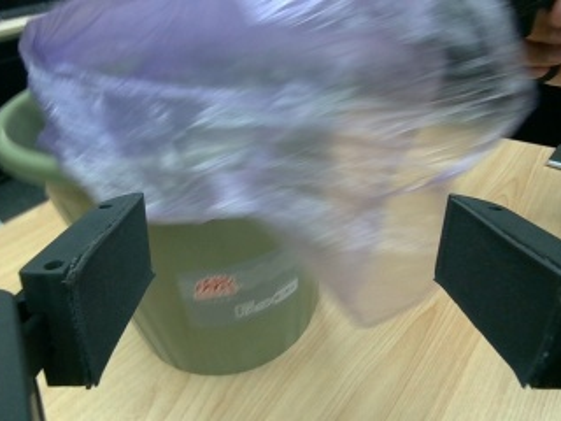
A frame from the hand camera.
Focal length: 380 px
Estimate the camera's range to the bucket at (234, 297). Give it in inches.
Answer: 9.0 inches
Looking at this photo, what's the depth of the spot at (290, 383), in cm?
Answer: 28.1 centimetres
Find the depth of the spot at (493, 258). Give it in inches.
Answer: 3.1 inches
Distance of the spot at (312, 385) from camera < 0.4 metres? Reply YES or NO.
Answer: YES
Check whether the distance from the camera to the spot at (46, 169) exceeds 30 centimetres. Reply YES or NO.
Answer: NO
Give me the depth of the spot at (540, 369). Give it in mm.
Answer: 68 millimetres
